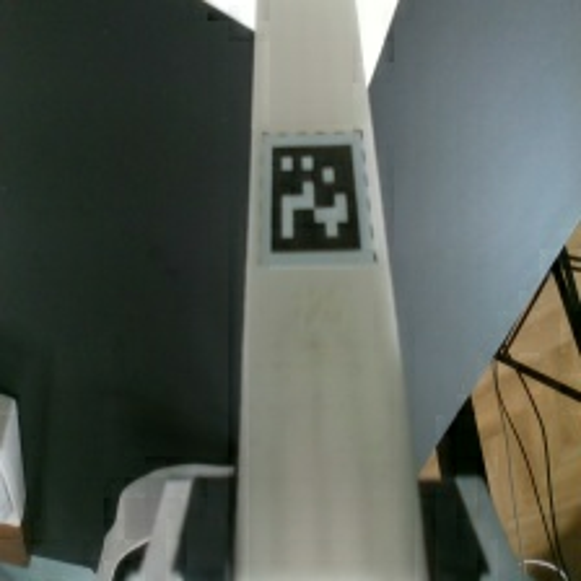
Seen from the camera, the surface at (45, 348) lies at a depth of 32.2 cm.
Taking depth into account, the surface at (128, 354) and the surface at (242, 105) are 16.3 cm apart.
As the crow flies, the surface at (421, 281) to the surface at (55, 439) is 33.1 cm.
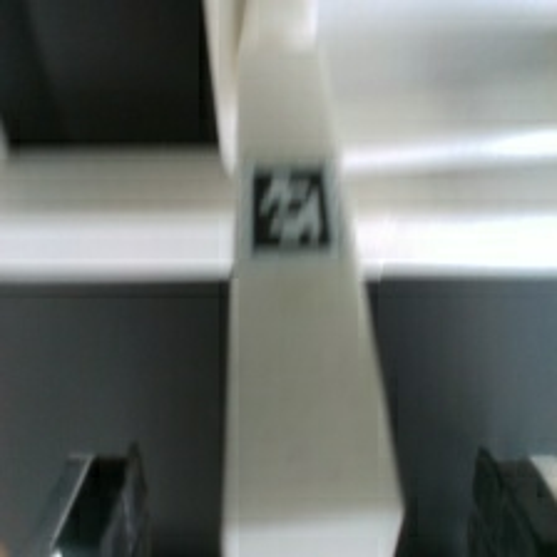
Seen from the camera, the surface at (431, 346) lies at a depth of 25.7 cm.
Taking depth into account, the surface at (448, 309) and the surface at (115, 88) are 20.1 cm apart.
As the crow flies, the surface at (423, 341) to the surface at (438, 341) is 1.0 cm.
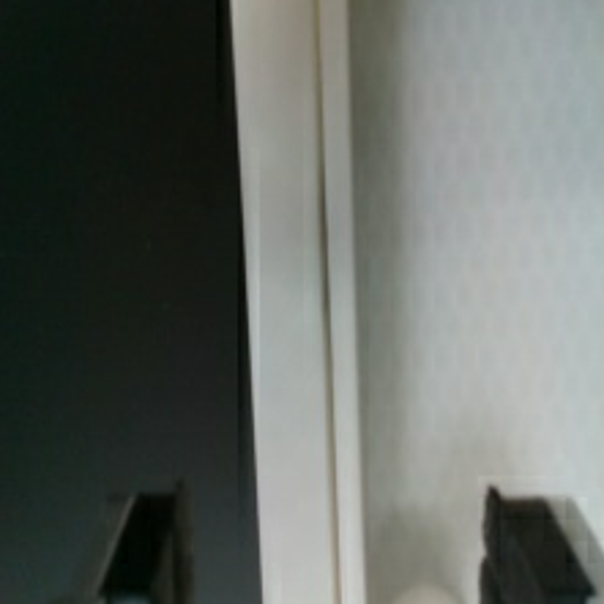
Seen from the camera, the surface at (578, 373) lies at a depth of 13.1 cm.
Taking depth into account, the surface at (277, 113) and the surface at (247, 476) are 7.7 cm apart.
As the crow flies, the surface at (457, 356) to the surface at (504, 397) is 1.6 cm.
